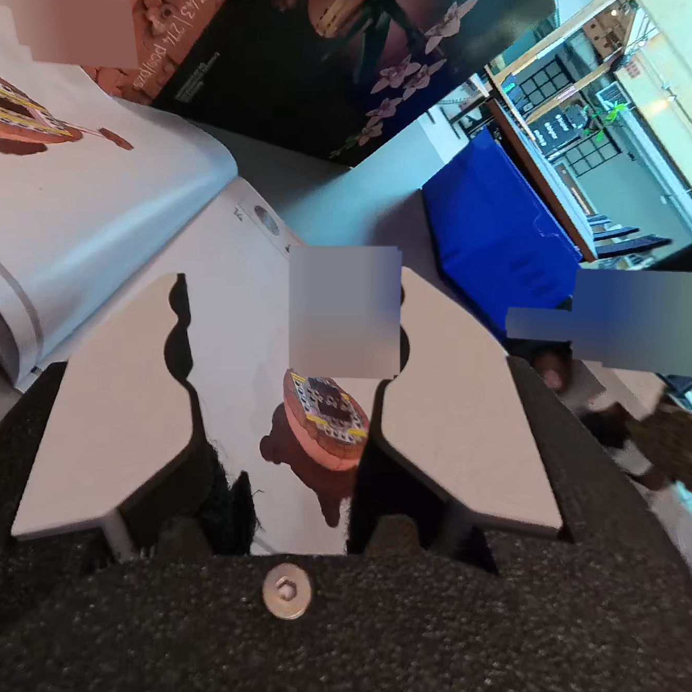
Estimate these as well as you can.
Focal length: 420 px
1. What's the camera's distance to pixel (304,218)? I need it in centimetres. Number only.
28.1
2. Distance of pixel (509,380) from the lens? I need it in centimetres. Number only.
9.0
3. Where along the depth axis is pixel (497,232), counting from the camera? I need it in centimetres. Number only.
41.8
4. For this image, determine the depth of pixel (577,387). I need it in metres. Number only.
0.221
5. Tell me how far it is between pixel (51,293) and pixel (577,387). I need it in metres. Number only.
0.226
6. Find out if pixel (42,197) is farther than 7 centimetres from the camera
yes
